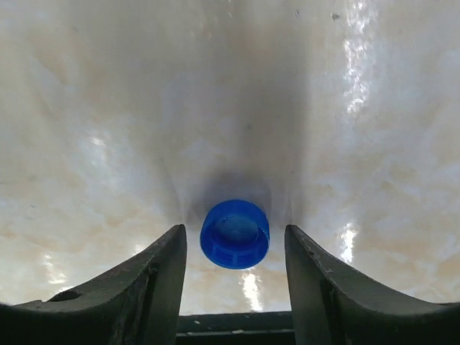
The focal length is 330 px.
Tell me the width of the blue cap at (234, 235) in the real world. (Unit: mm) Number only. 30
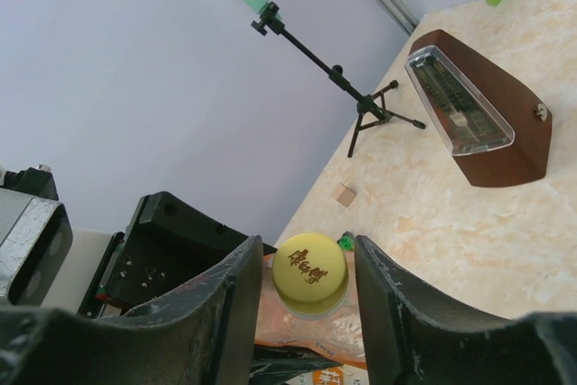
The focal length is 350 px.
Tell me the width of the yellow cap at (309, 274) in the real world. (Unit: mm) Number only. 28
